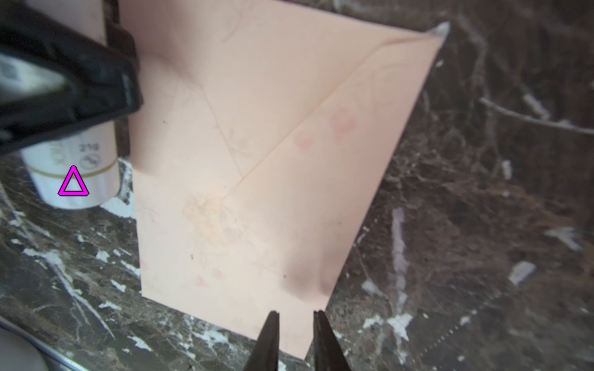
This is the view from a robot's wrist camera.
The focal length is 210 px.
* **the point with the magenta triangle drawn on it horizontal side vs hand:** left
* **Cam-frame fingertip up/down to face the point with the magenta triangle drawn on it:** up
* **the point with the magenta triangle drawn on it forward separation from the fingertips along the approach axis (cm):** 0.6
